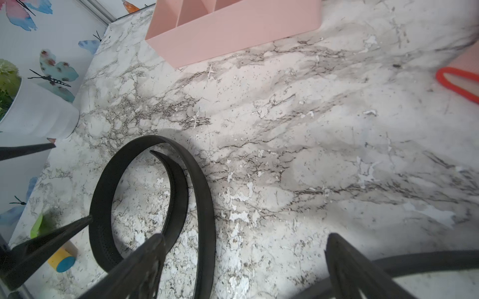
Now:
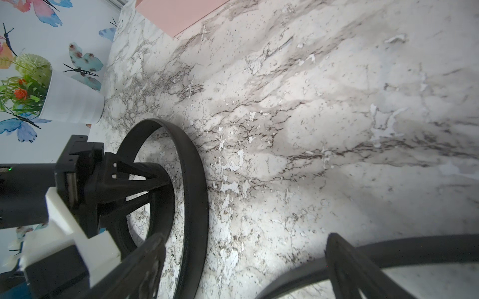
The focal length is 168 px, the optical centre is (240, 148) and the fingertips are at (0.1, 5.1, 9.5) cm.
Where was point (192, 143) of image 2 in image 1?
[199, 172]
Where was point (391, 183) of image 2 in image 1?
[374, 216]
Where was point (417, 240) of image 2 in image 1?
[395, 259]
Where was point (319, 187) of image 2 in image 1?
[321, 218]
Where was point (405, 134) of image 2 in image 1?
[380, 180]
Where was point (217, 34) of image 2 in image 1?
[224, 76]
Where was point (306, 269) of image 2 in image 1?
[315, 289]
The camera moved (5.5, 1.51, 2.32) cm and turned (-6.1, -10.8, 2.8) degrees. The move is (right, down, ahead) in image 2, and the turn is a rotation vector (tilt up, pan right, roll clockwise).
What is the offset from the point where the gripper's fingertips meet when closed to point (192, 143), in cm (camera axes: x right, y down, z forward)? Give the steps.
Same point in image 1: (199, 172)
Lens distortion: small
Without the rotation = (199, 172) rotated by (6.1, 10.8, -2.8) degrees = (232, 155)
Disparity in x = 232 − 192 = 40 px
Pixels from centre = 232 − 240 = -8 px
Depth = (focal length × move right − pixels from centre × move ahead) ÷ disparity = (168 × 5.5 − (-8) × 2.32) ÷ 40 = (924 − (-18.56)) ÷ 40 = 942.56 ÷ 40 = 23.6 cm
Right of the camera = (x − centre x) × depth ÷ focal length = (192 − 240) × 23.6 ÷ 168 = -6.7 cm
Down from the camera = (y − centre y) × depth ÷ focal length = (143 − 148) × 23.6 ÷ 168 = -0.7 cm
From the fingertips = (right, down, depth) − fingertips = (-6.7, -0.7, 23.6) − (0.1, 5.1, 9.5) = (-6.8, -5.8, 14.1) cm
Between the fingers? no
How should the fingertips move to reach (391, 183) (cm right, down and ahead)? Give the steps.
Same point in image 1: (374, 216)
Lens distortion: small
Without the rotation = (374, 216) rotated by (6.1, 10.8, -2.8) degrees = (432, 199)
Disparity in x = 432 − 391 = 41 px
Pixels from centre = 432 − 240 = 192 px
Depth = (focal length × move right − pixels from centre × move ahead) ÷ disparity = (168 × 5.5 − 192 × 2.32) ÷ 41 = (924 − 445.44) ÷ 41 = 478.56 ÷ 41 = 11.7 cm
Right of the camera = (x − centre x) × depth ÷ focal length = (391 − 240) × 11.7 ÷ 168 = 10.5 cm
Down from the camera = (y − centre y) × depth ÷ focal length = (183 − 148) × 11.7 ÷ 168 = 2.4 cm
From the fingertips = (right, down, depth) − fingertips = (10.5, 2.4, 11.7) − (0.1, 5.1, 9.5) = (10.4, -2.7, 2.2) cm
Between the fingers? no
